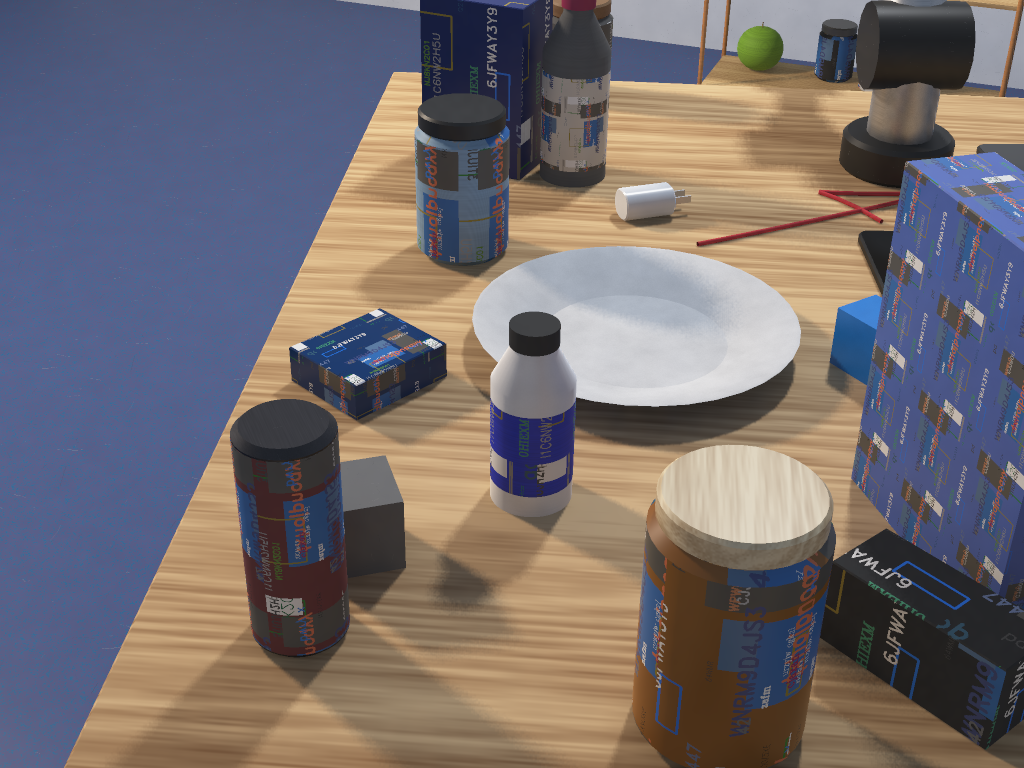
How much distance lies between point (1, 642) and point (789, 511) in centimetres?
149.8

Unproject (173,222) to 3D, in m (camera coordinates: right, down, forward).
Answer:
(-0.717, -0.342, 2.963)

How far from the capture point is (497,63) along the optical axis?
4.049 ft

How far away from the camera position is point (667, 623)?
640mm

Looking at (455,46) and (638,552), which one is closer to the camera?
(638,552)

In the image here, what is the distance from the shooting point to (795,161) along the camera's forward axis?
4.362 ft

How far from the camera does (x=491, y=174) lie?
109.6cm

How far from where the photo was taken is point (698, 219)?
1.216 m

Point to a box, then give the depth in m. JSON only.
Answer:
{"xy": [368, 363], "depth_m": 0.947}

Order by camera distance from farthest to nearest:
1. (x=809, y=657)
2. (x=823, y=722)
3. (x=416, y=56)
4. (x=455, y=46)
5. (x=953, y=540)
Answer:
1. (x=416, y=56)
2. (x=455, y=46)
3. (x=953, y=540)
4. (x=823, y=722)
5. (x=809, y=657)

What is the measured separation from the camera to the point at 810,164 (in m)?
1.324

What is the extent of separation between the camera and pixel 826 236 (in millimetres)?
1190

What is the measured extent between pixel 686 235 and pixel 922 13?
292mm

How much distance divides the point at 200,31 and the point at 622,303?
3.288 metres

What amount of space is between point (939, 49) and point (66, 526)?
1427 millimetres

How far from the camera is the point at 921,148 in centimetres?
126.9

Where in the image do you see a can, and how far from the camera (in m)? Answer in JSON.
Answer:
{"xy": [291, 525], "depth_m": 0.692}

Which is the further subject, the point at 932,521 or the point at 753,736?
the point at 932,521

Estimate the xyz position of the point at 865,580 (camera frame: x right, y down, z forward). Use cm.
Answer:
(18.2, 10.1, 72.0)
